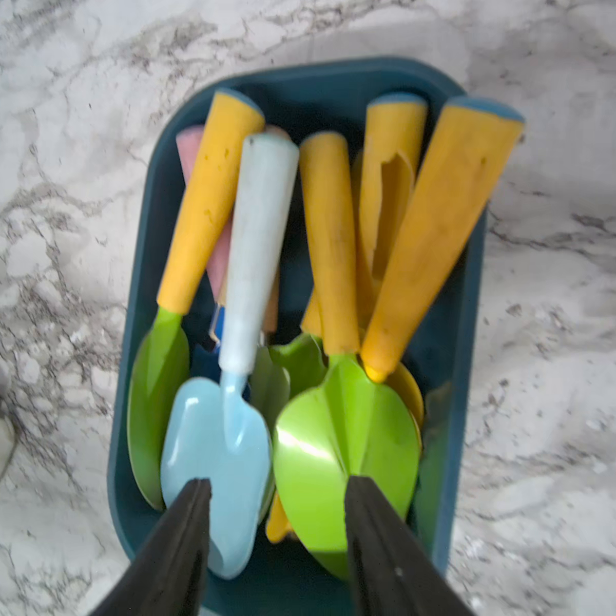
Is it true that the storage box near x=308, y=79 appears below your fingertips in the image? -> no
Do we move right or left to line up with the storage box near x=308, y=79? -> right
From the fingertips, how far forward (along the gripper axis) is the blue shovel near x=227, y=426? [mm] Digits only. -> 69
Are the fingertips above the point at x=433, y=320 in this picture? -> no
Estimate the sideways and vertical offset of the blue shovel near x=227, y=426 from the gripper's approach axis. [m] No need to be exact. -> 0.02 to the left and 0.04 down
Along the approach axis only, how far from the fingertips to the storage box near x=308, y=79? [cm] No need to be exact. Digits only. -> 13
